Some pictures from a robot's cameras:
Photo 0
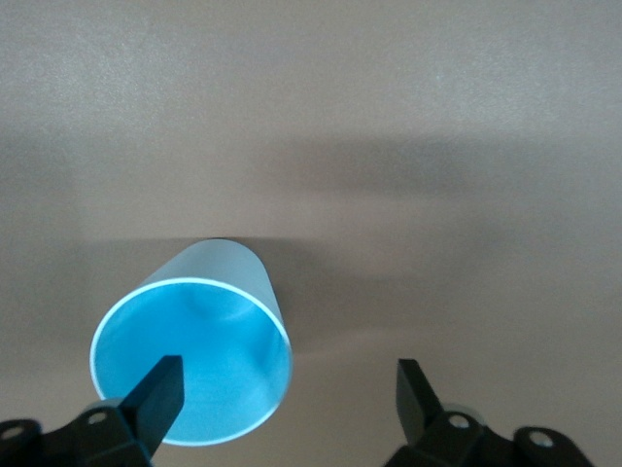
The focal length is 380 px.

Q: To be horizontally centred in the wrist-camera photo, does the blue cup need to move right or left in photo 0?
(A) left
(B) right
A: B
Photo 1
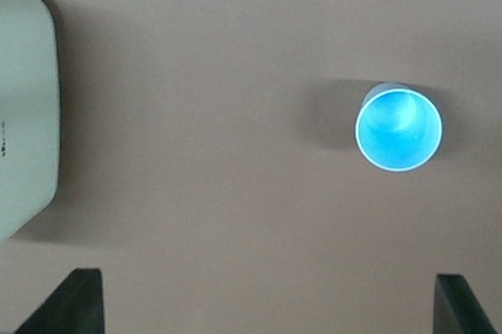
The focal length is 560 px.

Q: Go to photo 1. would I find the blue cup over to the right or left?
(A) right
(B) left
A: A
